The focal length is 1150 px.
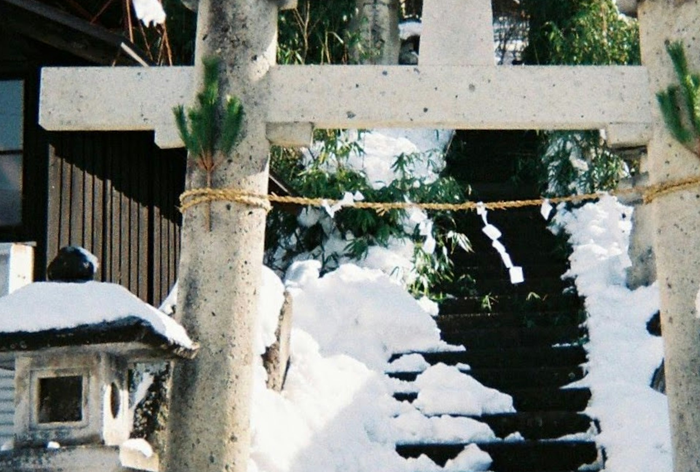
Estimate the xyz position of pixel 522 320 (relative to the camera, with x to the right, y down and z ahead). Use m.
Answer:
(1.69, 0.82, 11.13)

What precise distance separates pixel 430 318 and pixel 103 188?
3510 millimetres

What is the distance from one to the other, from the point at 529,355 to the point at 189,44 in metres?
8.66

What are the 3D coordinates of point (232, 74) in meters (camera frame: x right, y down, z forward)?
(-0.68, -0.93, 6.77)

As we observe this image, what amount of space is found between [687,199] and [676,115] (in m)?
0.48

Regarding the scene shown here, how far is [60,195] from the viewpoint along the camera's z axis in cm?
1076

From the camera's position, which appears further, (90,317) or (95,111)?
(95,111)

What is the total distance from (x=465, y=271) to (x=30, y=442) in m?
8.17

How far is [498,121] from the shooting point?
6637 millimetres

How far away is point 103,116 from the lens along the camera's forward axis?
675 cm

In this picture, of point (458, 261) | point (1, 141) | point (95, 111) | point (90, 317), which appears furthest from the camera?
point (458, 261)

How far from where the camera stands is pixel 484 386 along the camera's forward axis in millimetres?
9630

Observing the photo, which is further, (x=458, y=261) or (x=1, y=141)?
(x=458, y=261)

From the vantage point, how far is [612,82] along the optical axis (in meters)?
6.69

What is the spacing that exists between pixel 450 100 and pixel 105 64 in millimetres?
4878

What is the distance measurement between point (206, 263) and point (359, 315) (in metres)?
4.71

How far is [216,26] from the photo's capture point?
686 cm

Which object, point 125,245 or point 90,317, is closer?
point 90,317

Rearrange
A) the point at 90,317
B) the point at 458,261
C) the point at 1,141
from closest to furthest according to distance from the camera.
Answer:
the point at 90,317 → the point at 1,141 → the point at 458,261

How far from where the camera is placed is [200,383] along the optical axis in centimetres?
647

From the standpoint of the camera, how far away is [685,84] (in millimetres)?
6445

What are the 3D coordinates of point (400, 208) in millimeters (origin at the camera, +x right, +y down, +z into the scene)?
(589, -317, 13421)

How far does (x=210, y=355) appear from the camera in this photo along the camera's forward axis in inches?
256
